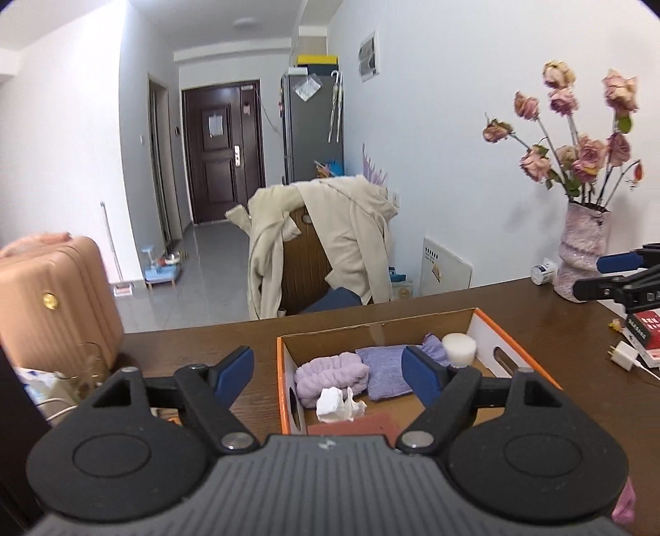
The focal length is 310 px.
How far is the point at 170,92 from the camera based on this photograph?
3069mm

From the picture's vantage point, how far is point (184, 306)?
211.5 cm

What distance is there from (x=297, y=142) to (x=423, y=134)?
1.612 m

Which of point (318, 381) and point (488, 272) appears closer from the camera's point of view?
point (318, 381)

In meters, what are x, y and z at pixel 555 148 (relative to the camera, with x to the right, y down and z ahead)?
(0.633, -0.356, 0.633)

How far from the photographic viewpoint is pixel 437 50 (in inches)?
41.16

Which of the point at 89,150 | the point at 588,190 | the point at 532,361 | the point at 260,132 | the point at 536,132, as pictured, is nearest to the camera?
the point at 532,361

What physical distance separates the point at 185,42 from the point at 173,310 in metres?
3.372

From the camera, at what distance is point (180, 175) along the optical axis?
373.0 cm

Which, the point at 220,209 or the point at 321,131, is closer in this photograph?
the point at 321,131

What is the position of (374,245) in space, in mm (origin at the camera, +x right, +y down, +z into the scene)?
(158, -104, 1062)

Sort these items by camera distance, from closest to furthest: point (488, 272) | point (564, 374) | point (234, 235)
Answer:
point (564, 374) < point (488, 272) < point (234, 235)

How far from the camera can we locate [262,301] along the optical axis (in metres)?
1.060

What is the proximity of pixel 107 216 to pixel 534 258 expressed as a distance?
281.8cm

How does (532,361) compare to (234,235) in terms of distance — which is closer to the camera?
(532,361)

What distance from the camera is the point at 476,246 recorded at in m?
1.112

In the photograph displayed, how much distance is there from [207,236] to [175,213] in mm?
523

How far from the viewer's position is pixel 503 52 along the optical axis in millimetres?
700

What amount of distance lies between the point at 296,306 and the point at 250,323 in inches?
20.38

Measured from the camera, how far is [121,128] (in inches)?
72.94

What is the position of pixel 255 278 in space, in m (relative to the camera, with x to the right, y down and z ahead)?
(-0.253, 0.010, 1.034)

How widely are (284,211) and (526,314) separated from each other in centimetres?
79.1

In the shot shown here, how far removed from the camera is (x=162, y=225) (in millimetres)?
3081
